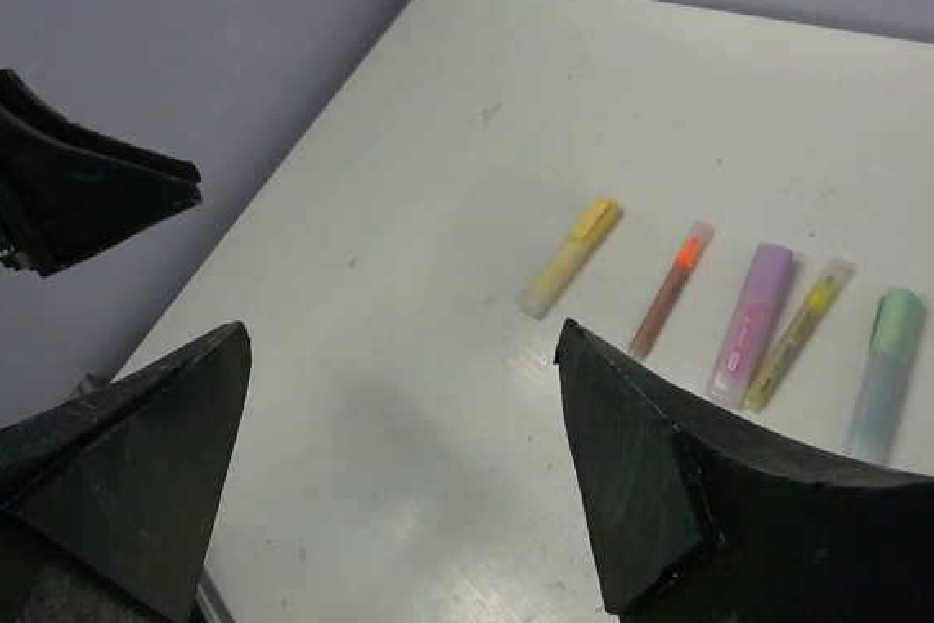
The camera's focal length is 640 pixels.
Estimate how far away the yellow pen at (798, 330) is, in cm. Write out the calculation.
Physical size ≈ 11.9 cm
Edge pixels: (749, 406), (843, 262)
Size in the image = √((843 − 749)² + (406 − 262)²) = 172 px
Distance = focal length × physical size ÷ size in the image = 640 × 11.9 ÷ 172 = 44.3 cm
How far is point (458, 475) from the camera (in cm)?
50.7
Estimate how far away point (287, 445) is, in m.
0.611
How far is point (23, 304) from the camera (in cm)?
74.3
